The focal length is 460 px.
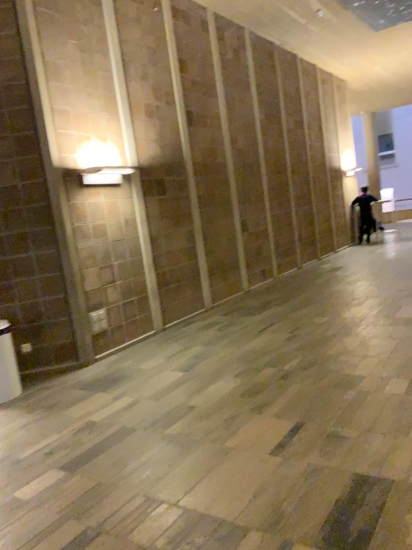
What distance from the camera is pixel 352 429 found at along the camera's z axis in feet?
9.36

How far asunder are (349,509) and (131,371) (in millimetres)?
2850

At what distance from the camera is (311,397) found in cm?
340

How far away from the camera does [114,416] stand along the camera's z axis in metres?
3.58

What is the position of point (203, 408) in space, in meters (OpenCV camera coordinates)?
(-0.01, 1.07, 3.50)

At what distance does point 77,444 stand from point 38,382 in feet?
5.58

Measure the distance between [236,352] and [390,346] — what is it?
1.51 meters

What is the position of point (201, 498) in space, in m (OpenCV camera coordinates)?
(-0.02, 1.20, 2.38)

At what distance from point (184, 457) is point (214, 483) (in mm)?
365

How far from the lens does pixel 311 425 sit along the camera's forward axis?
299cm

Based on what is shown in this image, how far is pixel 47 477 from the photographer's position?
2818 millimetres

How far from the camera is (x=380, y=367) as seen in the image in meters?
3.78

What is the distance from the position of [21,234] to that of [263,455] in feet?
11.1

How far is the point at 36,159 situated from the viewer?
4.79m

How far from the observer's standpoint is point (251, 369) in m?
4.22

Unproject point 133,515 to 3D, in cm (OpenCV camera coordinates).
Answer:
(-37, 125, 232)

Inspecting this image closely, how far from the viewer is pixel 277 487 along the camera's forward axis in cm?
238

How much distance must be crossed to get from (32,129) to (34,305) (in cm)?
184
